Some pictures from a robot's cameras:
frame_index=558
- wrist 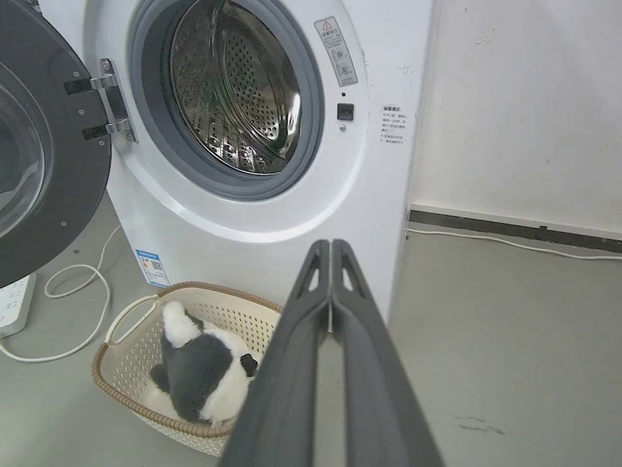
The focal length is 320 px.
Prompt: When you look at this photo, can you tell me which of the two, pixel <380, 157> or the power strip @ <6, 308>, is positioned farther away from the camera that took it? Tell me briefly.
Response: The power strip @ <6, 308> sits farther back.

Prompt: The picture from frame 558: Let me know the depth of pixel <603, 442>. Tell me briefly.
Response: About 0.484 metres.

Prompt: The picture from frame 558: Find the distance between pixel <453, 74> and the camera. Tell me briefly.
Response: Roughly 0.809 metres from the viewpoint.

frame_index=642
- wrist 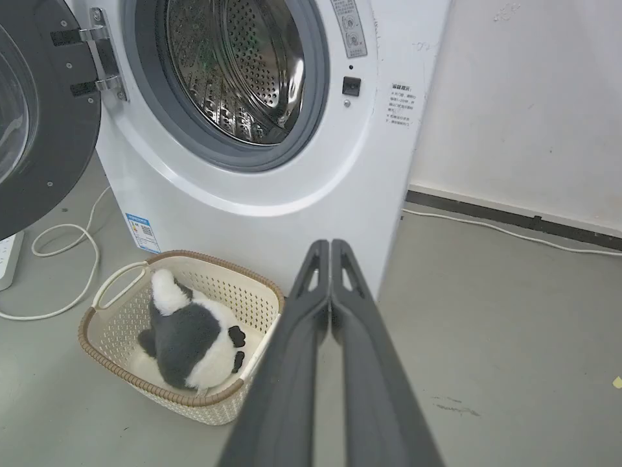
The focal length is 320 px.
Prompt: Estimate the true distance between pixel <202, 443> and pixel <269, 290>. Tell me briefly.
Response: I get 0.277 metres.

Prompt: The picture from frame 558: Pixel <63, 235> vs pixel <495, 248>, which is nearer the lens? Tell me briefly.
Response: Pixel <63, 235> is nearer the lens.

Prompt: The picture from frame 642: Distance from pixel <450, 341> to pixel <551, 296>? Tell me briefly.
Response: The distance is about 0.326 metres.

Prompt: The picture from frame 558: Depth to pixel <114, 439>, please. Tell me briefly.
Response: 0.548 metres or so.

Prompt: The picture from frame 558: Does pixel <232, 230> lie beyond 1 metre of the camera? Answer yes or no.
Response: No

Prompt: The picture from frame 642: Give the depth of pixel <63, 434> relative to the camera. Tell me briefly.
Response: Somewhere near 0.520 metres.

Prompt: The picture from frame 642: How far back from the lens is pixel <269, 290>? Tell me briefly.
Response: 0.586 metres from the camera.

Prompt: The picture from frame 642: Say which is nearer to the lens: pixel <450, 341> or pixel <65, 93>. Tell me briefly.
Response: Looks like pixel <65, 93>.

